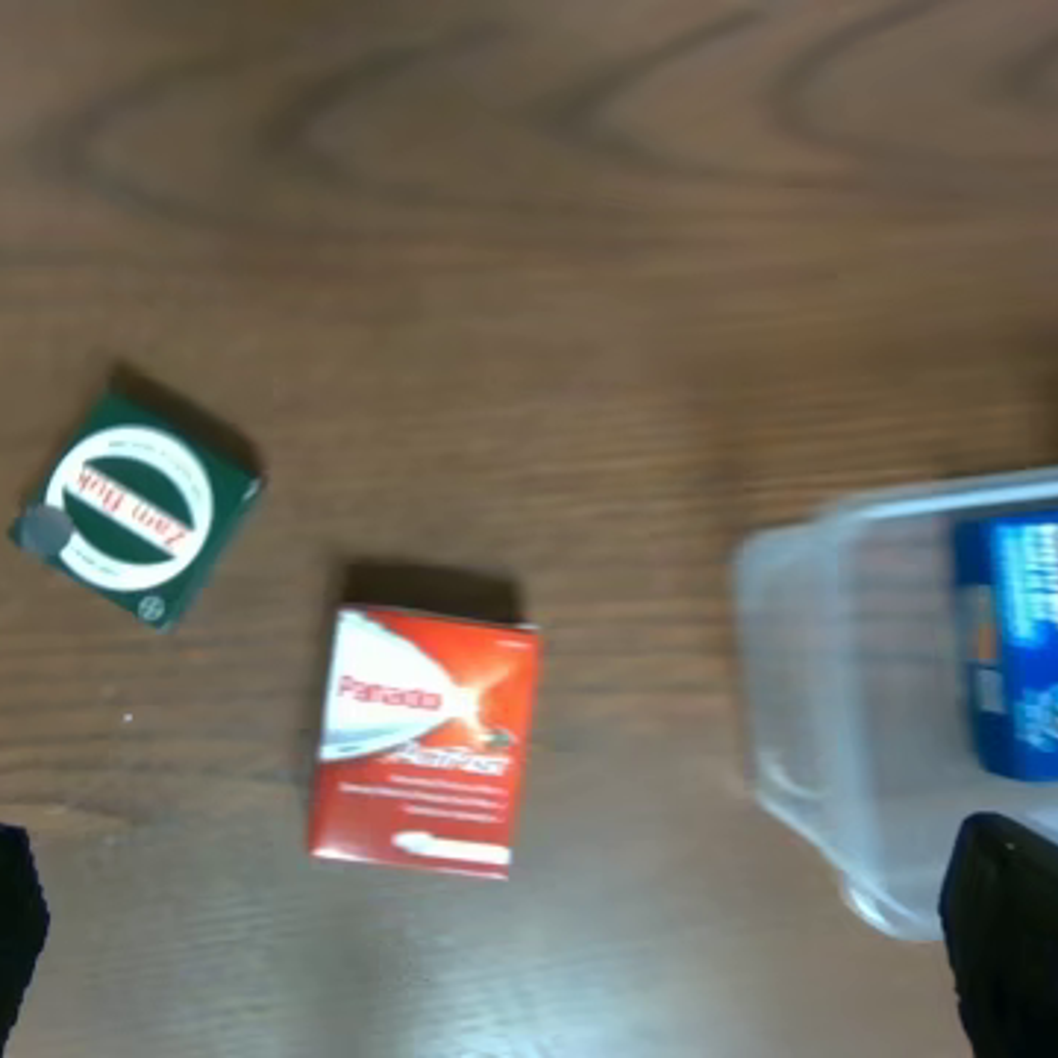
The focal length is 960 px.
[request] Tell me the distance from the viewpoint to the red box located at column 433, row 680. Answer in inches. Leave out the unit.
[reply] 13.3
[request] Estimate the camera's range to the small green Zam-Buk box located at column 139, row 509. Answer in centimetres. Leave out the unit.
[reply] 33.5
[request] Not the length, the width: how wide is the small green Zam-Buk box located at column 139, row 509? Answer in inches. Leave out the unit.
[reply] 2.6
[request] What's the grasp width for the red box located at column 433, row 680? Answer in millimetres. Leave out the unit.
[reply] 72
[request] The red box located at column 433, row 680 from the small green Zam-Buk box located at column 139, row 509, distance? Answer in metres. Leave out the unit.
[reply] 0.119
